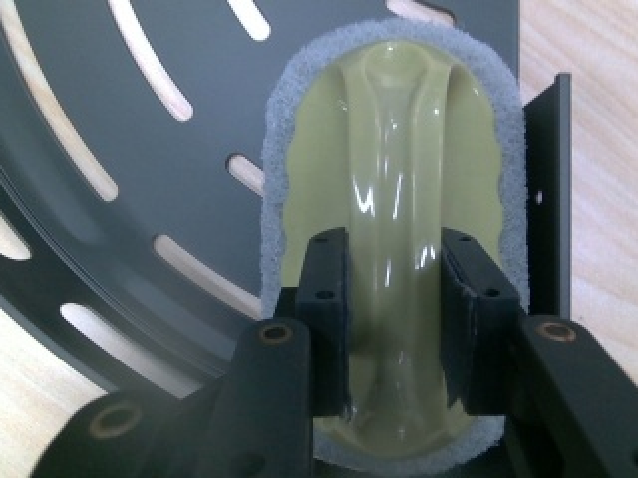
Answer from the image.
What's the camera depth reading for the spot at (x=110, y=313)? 163 mm
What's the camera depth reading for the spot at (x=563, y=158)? 111 mm
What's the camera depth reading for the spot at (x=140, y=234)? 164 mm
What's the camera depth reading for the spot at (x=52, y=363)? 172 mm
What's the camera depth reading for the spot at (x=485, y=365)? 76 mm
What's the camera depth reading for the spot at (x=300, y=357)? 66 mm
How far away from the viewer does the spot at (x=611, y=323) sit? 149 mm
